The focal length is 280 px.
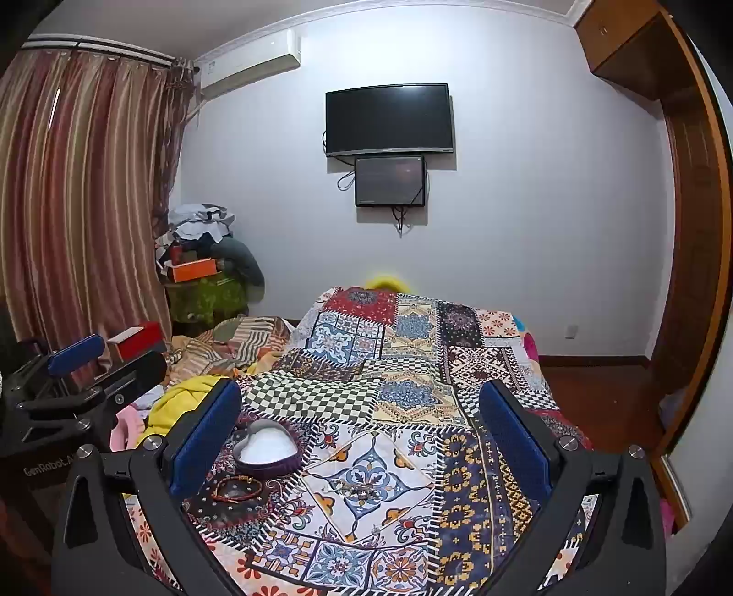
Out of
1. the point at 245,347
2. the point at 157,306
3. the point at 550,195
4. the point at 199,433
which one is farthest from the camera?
the point at 157,306

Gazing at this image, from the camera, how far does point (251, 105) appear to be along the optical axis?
155.8 centimetres

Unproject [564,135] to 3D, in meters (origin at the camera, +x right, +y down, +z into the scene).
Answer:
(1.234, -0.994, 1.118)

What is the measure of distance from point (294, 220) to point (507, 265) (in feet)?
4.401

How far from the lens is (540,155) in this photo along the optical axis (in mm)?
1214

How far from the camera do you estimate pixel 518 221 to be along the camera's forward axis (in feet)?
4.521

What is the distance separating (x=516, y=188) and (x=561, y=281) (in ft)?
2.065

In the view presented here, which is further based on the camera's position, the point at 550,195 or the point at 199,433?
the point at 550,195

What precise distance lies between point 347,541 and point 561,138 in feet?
6.434

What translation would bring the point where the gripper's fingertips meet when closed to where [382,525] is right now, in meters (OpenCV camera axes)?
(0.030, 0.235, 0.138)

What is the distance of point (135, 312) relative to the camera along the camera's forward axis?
1463mm

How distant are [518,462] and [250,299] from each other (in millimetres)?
2121

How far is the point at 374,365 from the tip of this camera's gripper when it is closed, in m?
0.599

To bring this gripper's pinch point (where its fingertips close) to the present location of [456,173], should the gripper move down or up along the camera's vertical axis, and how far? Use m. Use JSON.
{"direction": "up", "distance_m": 0.761}

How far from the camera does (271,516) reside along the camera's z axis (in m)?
0.267

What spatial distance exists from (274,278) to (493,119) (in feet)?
5.717

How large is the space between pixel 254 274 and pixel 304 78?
140.0 centimetres

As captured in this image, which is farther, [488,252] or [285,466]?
[488,252]

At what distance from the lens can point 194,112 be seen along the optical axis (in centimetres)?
165.7

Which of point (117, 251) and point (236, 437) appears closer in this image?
point (236, 437)

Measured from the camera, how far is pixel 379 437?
0.395 metres

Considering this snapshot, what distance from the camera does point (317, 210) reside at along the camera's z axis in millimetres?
1680

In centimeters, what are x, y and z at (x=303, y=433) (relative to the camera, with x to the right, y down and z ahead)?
(-8.8, 21.5, 42.8)

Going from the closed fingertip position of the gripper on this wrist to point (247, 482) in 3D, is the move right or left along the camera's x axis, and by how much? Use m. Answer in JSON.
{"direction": "left", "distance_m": 0.155}

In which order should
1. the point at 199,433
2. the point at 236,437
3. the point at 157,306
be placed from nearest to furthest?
the point at 199,433 → the point at 236,437 → the point at 157,306

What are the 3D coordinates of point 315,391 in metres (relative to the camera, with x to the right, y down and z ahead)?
(-0.079, 0.168, 0.517)

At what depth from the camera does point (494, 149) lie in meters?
1.287
